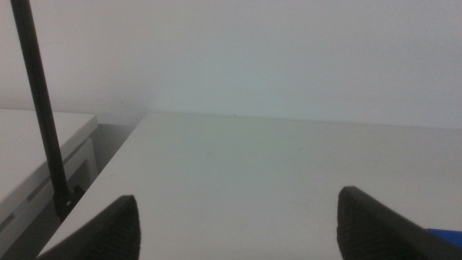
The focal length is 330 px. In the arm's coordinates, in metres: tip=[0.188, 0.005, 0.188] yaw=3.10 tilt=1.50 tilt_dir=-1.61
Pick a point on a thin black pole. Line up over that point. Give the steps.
Thin black pole: pixel (40, 108)
Going straight down, the gripper lands: below the image
Gap right in the image ≈ -0.247 m
Gap up in the image ≈ 0.304 m
Image right, in the arm's axes = (cos(yaw), sin(yaw)) = (cos(3.10), sin(3.10)) = (-0.999, 0.042)
Image up, in the arm's axes = (-sin(yaw), cos(yaw)) = (-0.042, -0.999)
Move = gap right × image right + gap up × image up = -0.247 × (-0.999, 0.042) + 0.304 × (-0.042, -0.999) = (0.234, -0.314) m
Goal = tip + move = (0.188, 0.005) + (0.234, -0.314) = (0.422, -0.309) m
Distance to move = √(0.234² + (-0.314)²) = 0.392 m
Already lined up (within 0.02 m)? 0.392 ≥ 0.02, so no
